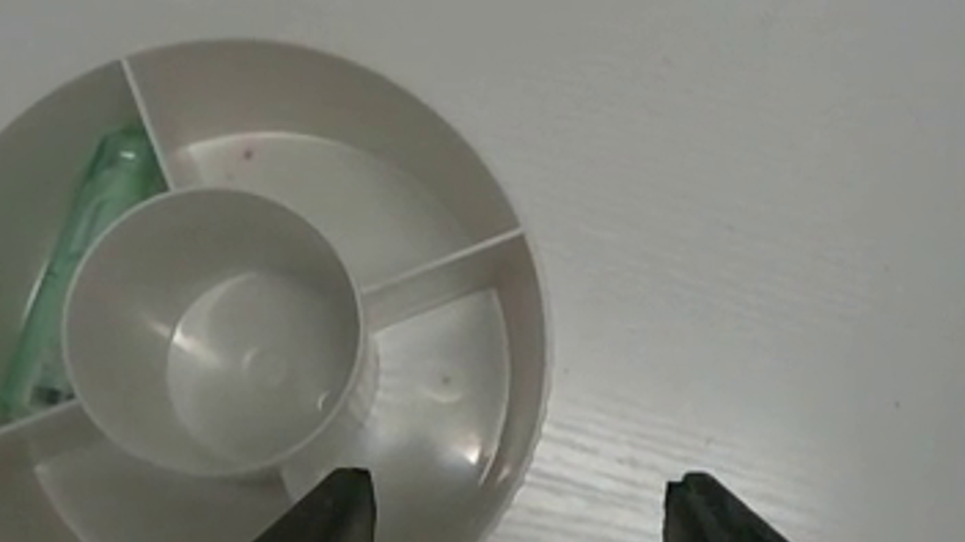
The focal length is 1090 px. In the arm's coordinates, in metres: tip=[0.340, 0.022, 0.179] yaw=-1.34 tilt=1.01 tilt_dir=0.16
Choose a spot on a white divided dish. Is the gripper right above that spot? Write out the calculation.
White divided dish: pixel (325, 304)
Spot straight below the gripper: (473, 497)
Offset right in the image ~ -0.034 m
Offset up in the image ~ 0.042 m
Image right, in the arm's axes = (cos(yaw), sin(yaw)) = (cos(-1.34), sin(-1.34)) = (0.229, -0.973)
Image up, in the arm's axes = (-sin(yaw), cos(yaw)) = (0.973, 0.229)
Move = offset right * image right + offset up * image up = -0.034 * (0.229, -0.973) + 0.042 * (0.973, 0.229) = (0.033, 0.043) m
Target = tip + move = (0.340, 0.022) + (0.033, 0.043) = (0.373, 0.065) m
Distance to move = sqrt(0.033**2 + 0.043**2) = 0.054 m
Lined up (within 0.02 m)? 0.054 >= 0.02, so no
